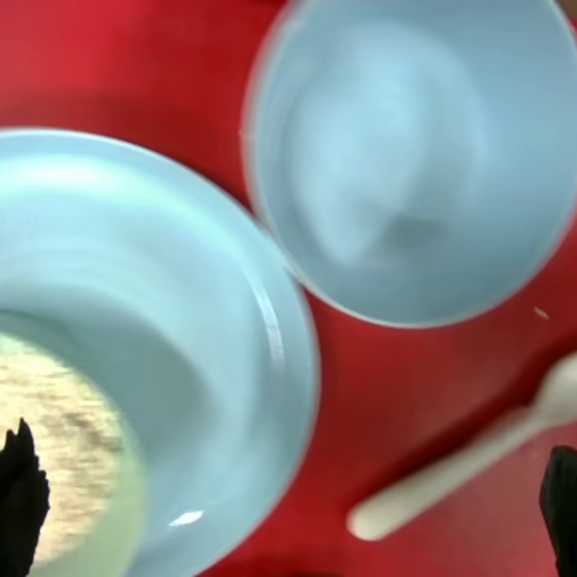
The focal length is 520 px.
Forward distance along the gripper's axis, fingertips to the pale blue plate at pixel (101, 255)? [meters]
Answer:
~0.110 m
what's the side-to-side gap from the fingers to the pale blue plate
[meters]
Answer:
left 0.072 m
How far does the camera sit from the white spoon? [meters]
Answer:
~0.256 m
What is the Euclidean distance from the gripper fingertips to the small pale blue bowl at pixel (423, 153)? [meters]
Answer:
~0.160 m
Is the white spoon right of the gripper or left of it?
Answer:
right
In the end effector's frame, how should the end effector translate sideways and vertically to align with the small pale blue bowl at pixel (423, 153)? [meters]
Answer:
right 0.054 m, up 0.029 m
